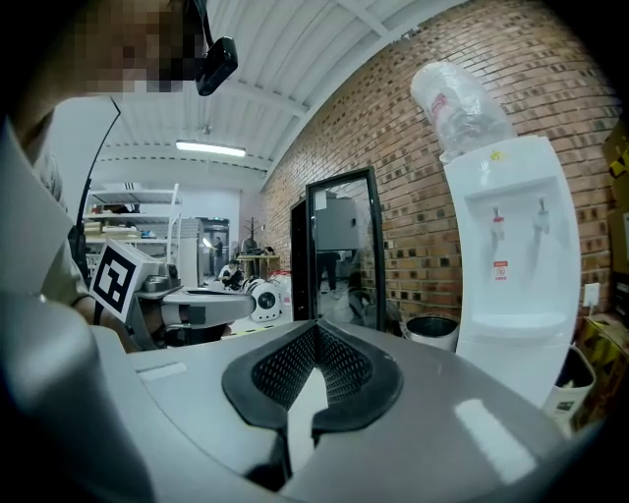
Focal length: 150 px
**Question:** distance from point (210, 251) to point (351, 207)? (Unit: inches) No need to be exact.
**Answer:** My estimate is 153 inches.

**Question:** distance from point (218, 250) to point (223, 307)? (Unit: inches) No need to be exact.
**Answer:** My estimate is 159 inches.

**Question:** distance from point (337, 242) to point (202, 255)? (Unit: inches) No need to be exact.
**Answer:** My estimate is 154 inches.

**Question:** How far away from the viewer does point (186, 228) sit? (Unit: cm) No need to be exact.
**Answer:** 299 centimeters from the camera.

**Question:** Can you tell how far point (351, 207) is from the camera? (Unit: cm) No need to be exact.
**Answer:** 70 centimeters from the camera.

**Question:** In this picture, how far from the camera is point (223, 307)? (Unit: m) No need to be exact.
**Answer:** About 0.14 meters.

